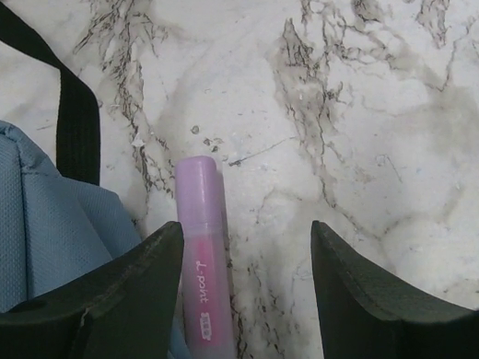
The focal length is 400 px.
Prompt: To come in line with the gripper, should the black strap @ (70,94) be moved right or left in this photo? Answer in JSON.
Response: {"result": "right"}

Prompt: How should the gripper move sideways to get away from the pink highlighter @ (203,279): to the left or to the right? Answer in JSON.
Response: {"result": "right"}

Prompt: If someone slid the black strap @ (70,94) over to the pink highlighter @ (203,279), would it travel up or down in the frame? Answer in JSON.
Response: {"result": "down"}

